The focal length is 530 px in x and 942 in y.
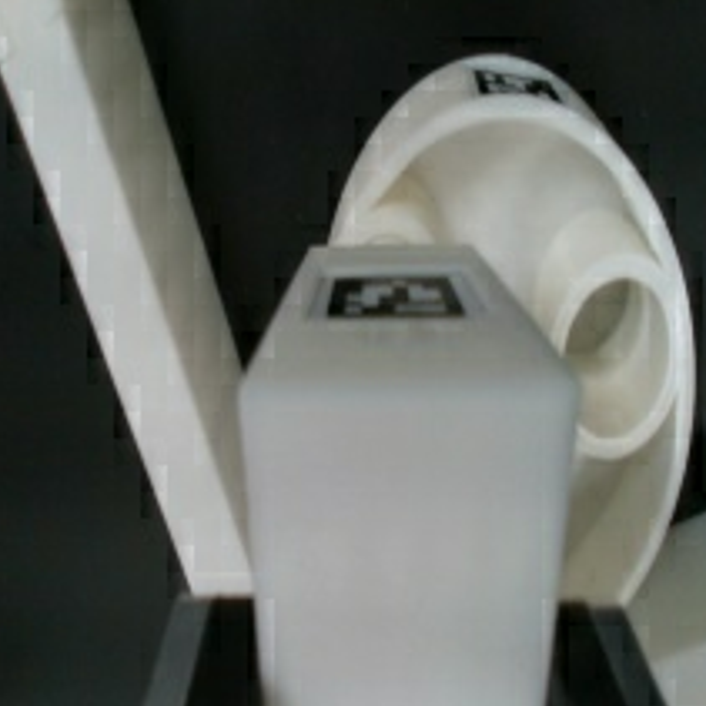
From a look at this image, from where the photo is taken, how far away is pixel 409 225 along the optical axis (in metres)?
0.13

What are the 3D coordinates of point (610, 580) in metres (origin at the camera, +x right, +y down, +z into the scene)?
(0.079, 0.039, 0.162)

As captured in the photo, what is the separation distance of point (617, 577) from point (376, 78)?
111 millimetres

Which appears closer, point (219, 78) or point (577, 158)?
point (577, 158)

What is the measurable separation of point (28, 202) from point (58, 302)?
0.068 feet

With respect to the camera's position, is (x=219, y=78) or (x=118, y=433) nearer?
(x=219, y=78)

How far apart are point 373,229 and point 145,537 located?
0.13 metres

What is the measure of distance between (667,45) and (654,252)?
3.6 cm

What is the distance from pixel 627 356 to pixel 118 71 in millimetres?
147

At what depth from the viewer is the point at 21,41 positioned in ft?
0.42

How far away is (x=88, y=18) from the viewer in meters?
0.14

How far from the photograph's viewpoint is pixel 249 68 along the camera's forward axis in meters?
0.15

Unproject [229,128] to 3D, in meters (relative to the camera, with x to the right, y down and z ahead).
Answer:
(-0.037, -0.038, 0.161)

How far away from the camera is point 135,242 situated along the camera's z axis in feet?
0.46

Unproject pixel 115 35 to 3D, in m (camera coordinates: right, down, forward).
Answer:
(-0.064, -0.048, 0.143)

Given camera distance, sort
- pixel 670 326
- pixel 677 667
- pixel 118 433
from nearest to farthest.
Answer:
pixel 670 326
pixel 677 667
pixel 118 433

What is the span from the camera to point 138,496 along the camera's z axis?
0.20 meters

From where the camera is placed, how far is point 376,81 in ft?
0.50

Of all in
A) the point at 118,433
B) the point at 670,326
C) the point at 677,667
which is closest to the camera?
the point at 670,326

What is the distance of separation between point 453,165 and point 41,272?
0.454ft

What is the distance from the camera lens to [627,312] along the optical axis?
0.15m

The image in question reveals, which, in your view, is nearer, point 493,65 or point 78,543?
point 493,65

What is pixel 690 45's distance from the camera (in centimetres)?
14.0
